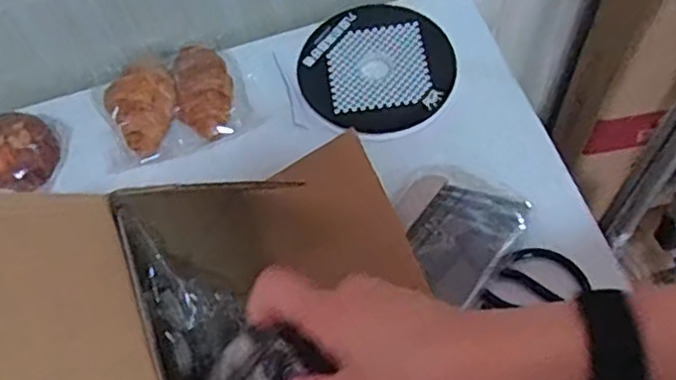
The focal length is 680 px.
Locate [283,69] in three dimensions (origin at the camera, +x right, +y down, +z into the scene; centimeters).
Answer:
(-6.4, -14.0, 79.2)

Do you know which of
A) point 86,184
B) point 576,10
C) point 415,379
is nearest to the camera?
point 415,379

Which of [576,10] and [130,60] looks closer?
[130,60]

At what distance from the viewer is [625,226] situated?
3.180 feet

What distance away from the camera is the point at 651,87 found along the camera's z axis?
3.162 ft

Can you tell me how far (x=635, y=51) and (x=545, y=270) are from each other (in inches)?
17.86

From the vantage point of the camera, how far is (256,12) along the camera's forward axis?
80.0cm

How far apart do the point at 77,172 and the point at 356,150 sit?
0.41 metres

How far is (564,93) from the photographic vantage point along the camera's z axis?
3.626 ft

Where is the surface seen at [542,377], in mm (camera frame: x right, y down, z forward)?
(97, 89, 325)

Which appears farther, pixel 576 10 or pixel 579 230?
pixel 576 10

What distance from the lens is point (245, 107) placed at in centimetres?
76.9

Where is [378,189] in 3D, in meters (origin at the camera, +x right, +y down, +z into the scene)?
(0.026, -0.001, 0.436)

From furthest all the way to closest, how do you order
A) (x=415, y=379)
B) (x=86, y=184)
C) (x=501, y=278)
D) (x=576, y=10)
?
(x=576, y=10) > (x=86, y=184) > (x=501, y=278) > (x=415, y=379)

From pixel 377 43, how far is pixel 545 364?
0.54m

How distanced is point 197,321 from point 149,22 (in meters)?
0.39

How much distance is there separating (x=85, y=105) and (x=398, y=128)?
350mm

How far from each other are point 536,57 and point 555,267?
478 millimetres

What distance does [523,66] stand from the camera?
3.437 ft

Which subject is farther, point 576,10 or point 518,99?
point 576,10

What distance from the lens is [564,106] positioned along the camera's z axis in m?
1.12

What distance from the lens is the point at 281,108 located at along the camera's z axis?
0.77 m

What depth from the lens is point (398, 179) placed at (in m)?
0.75
